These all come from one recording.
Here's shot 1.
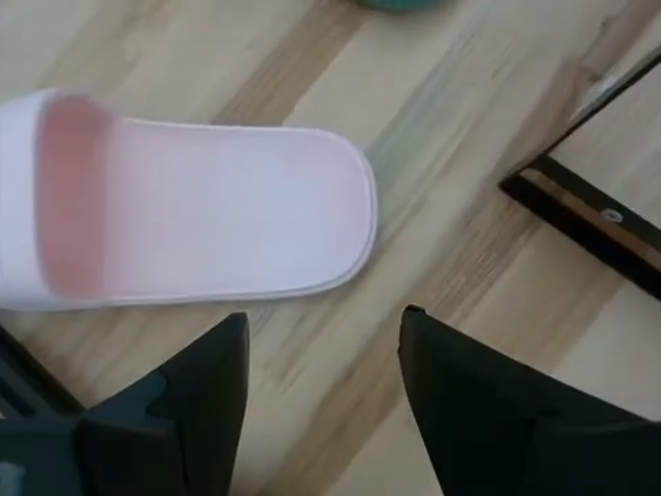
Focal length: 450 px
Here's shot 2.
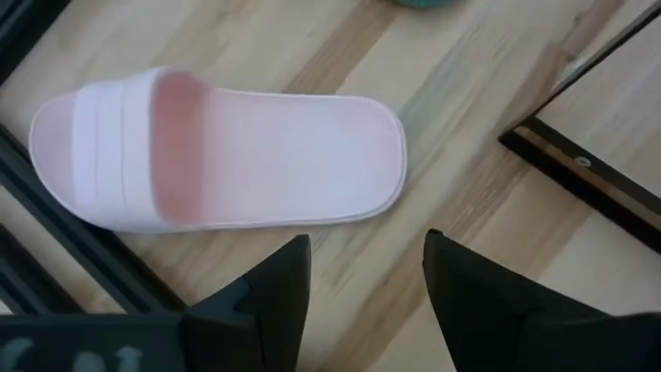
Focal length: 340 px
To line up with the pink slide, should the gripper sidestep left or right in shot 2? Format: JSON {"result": "left"}
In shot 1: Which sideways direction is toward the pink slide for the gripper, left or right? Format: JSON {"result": "left"}
